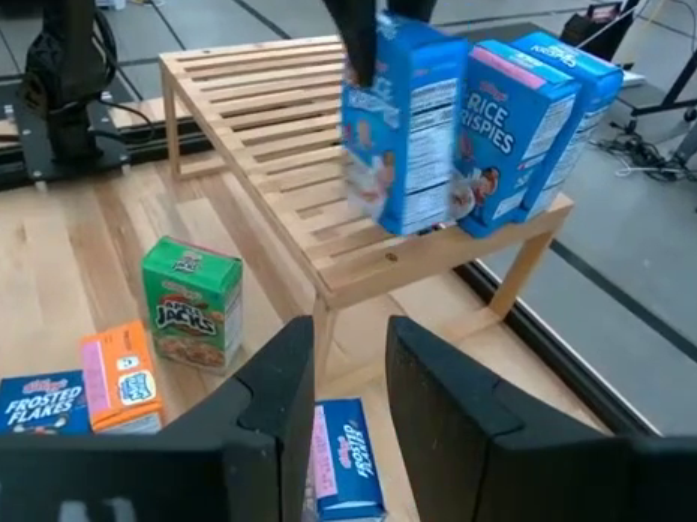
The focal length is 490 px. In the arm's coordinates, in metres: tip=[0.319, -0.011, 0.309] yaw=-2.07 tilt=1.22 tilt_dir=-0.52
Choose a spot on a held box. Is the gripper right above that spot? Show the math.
Held box: pixel (403, 125)
Spot straight below the gripper: below the image
Gap right in the image ≈ 0.051 m
Gap up in the image ≈ 0.202 m
Image right, in the arm's axes = (cos(yaw), sin(yaw)) = (cos(-2.07), sin(-2.07)) = (-0.479, -0.878)
Image up, in the arm's axes = (-sin(yaw), cos(yaw)) = (0.878, -0.479)
Move = gap right × image right + gap up × image up = 0.051 × (-0.479, -0.878) + 0.202 × (0.878, -0.479) = (0.153, -0.142) m
New position = tip + move = (0.319, -0.011) + (0.153, -0.142) = (0.472, -0.153) m
Distance to move = √(0.153² + (-0.142)²) = 0.209 m
Lined up (within 0.02 m)? 0.209 ≥ 0.02, so no
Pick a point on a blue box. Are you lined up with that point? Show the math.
Blue box: pixel (344, 462)
Spot straight below the gripper: below the image
Gap right in the image ≈ 0.021 m
Gap up in the image ≈ 0.063 m
Image right, in the arm's axes = (cos(yaw), sin(yaw)) = (cos(-2.07), sin(-2.07)) = (-0.479, -0.878)
Image up, in the arm's axes = (-sin(yaw), cos(yaw)) = (0.878, -0.479)
Move = gap right × image right + gap up × image up = 0.021 × (-0.479, -0.878) + 0.063 × (0.878, -0.479) = (0.045, -0.049) m
New position = tip + move = (0.319, -0.011) + (0.045, -0.049) = (0.364, -0.060) m
Distance to move = √(0.045² + (-0.049)²) = 0.067 m
Lined up (within 0.02 m)? 0.067 ≥ 0.02, so no
